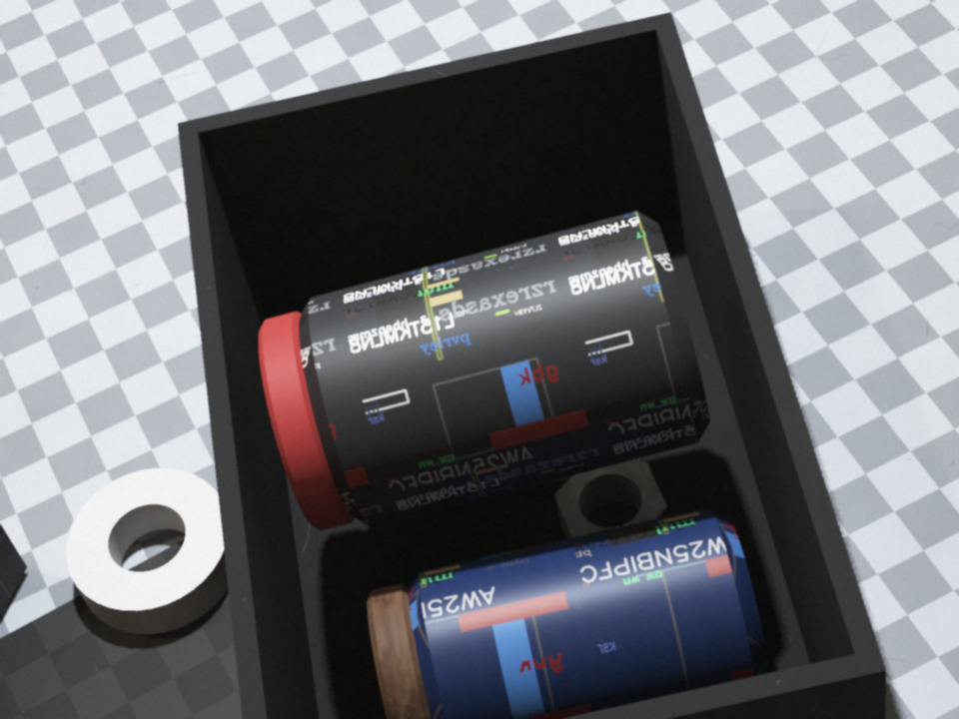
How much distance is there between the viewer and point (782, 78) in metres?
0.97

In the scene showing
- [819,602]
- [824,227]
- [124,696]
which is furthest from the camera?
[824,227]

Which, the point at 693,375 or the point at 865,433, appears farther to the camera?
the point at 865,433

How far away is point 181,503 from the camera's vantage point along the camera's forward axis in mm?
846

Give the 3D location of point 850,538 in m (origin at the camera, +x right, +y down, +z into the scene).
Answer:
(0.144, 0.070, 0.817)

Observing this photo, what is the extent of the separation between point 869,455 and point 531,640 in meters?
0.19

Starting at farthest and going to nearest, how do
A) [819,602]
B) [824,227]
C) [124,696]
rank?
[824,227], [124,696], [819,602]

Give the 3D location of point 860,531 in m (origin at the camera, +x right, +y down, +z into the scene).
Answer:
(0.148, 0.067, 0.818)

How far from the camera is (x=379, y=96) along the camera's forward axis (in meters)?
0.83

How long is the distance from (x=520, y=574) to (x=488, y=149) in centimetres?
20.4

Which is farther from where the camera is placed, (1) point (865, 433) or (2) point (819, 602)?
(1) point (865, 433)

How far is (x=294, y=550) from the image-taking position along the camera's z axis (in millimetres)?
836

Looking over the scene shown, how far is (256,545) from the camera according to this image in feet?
2.40

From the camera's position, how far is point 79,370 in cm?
92.3

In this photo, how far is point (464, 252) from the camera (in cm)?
91.0

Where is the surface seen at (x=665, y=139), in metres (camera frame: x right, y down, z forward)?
(0.078, -0.092, 0.875)

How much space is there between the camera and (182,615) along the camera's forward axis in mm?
828

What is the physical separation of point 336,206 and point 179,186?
0.14 metres

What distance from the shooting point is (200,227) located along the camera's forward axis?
0.80 meters

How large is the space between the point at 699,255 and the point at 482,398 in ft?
0.56

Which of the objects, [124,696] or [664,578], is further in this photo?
[124,696]

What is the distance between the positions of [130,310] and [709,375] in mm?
263

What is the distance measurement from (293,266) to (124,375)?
91 millimetres
